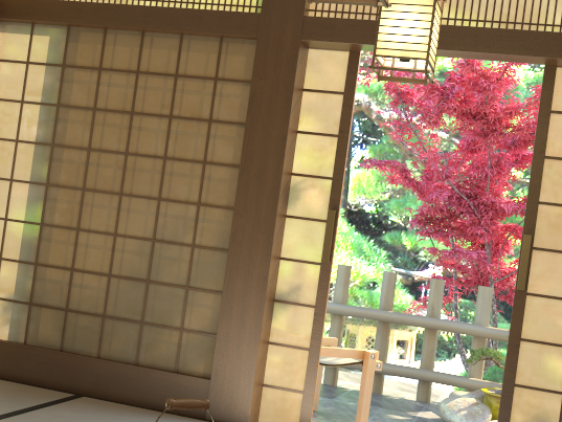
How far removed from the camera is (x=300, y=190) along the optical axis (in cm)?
544

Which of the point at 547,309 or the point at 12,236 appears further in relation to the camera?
the point at 12,236

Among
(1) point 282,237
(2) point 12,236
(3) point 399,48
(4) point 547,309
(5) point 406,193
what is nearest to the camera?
(3) point 399,48

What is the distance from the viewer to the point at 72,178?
226 inches

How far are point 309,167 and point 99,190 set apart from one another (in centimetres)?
130

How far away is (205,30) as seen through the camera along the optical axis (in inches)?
215

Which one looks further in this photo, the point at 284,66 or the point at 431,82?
the point at 284,66

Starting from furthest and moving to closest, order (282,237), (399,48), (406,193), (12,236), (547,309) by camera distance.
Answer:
(406,193)
(12,236)
(282,237)
(547,309)
(399,48)

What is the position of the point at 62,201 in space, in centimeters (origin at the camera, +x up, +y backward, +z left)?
(6, -574, 136)

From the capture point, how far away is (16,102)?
5.86 m

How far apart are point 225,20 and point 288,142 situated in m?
0.82

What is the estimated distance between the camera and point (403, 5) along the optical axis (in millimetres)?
3669

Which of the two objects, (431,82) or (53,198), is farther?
(53,198)

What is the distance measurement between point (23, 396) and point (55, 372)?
40 centimetres

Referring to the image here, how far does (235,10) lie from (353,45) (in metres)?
0.76

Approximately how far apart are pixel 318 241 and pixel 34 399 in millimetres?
1850

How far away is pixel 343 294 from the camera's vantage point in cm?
795

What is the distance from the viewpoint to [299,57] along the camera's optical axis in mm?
5318

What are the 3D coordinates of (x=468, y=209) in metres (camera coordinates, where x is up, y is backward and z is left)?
(0.01, -8.03, -1.61)

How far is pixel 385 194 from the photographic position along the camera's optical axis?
11.4 m

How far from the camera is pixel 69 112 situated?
576 cm

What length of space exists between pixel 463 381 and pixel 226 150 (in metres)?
3.25

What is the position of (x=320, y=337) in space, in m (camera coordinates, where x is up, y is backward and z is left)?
(-0.73, -5.34, -0.23)
